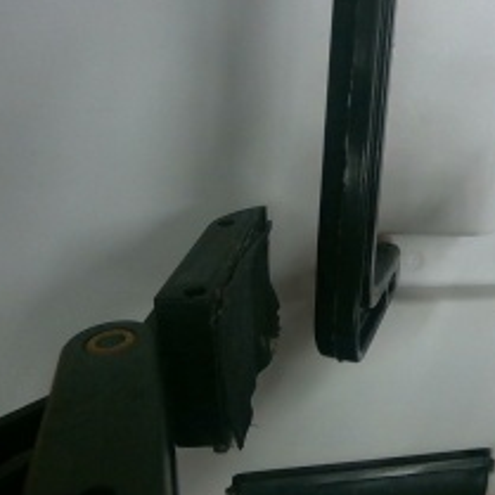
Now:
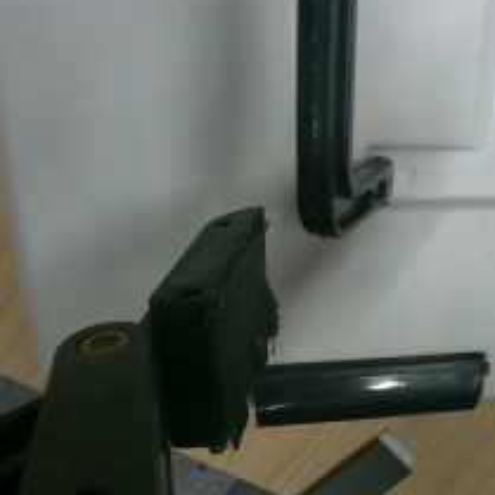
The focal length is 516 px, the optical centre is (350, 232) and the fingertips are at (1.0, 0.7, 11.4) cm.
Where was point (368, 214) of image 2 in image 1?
[381, 316]
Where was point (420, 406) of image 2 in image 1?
out of view
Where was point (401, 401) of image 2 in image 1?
out of view
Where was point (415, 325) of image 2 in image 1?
[414, 422]
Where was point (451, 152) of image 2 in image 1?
[462, 238]
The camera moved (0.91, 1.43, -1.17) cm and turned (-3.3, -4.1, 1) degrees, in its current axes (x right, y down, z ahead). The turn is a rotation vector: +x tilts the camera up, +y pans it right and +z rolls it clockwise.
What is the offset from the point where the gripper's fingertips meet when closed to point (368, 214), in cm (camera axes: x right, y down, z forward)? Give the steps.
Same point in image 1: (381, 316)
Lens distortion: small
With the camera's turn undone = (381, 316) rotated by (3.3, 4.1, -1) degrees = (419, 285)
Parallax in y = 285 - 214 = 71 px
Pixels from centre = 285 - 232 = 53 px
Depth = (focal length * move down - pixels from centre * move ahead) / parallax = (516 * 1.43 - 53 * (-1.17)) / 71 = (737.88 - (-62.01)) / 71 = 799.89 / 71 = 11.3 cm
Right of the camera = (x - centre x) * depth / focal length = (368 - 350) * 11.3 / 516 = 0.4 cm
Down from the camera = (y - centre y) * depth / focal length = (214 - 232) * 11.3 / 516 = -0.4 cm
From the fingertips = (right, down, depth) - fingertips = (0.4, -0.4, 11.3) - (1.0, 0.7, 11.4) = (-0.6, -1.1, -0.1) cm
Is that point where the fingertips would close? maybe
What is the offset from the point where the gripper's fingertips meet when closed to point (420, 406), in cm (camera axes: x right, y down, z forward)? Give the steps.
Same point in image 1: out of view, so can't triangulate
Estimated depth: about 14.8 cm
Right of the camera = (x - centre x) * depth / focal length = (420 - 350) * 14.8 / 516 = 2.0 cm
Down from the camera = (y - centre y) * depth / focal length = (406 - 232) * 14.8 / 516 = 5.0 cm
From the fingertips = (right, down, depth) - fingertips = (2.0, 5.0, 14.8) - (1.0, 0.7, 11.4) = (1.0, 4.3, 3.4) cm
Is that point where the fingertips would close? no
